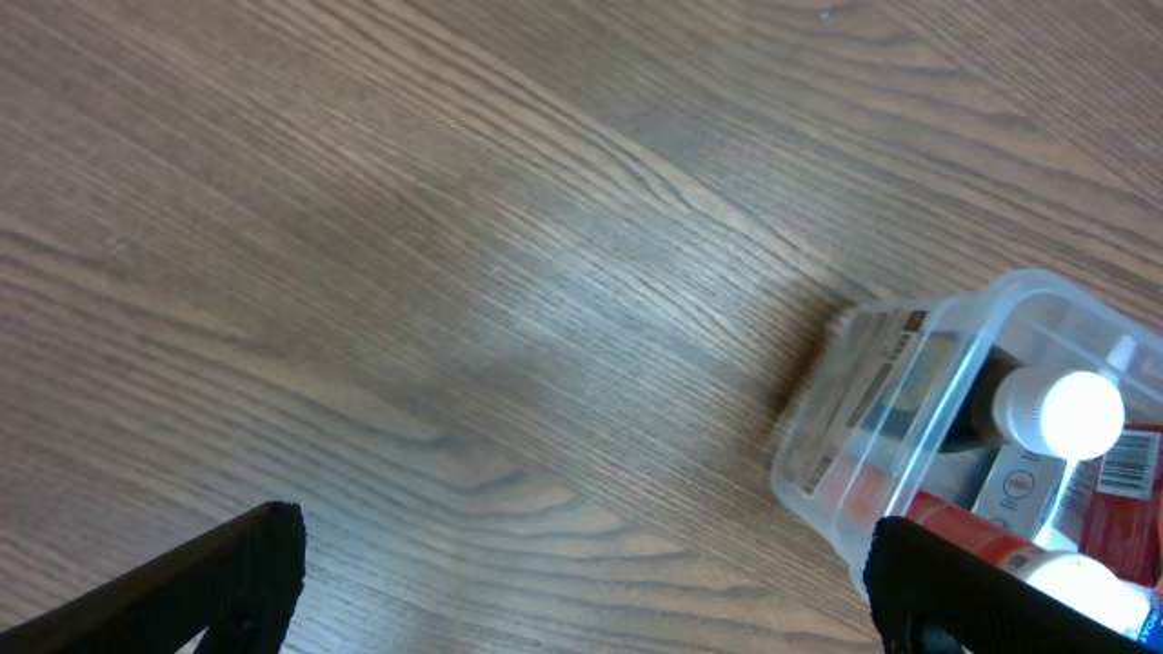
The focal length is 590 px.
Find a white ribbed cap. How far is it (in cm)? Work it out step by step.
Position in the image: (1060, 416)
Endpoints: (1053, 455), (1062, 370)
Span in pixels = sqrt((1062 - 1053)^2 + (455 - 370)^2) = 85 px
Real span ≈ 2.8 cm
Depth = focal length * real span / span in pixels = 590 * 2.8 / 85 = 19.4 cm
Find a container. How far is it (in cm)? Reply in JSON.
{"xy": [862, 427], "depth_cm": 23.1}
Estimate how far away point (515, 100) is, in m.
0.27
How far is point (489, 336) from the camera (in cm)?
27.2
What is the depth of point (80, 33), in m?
0.24
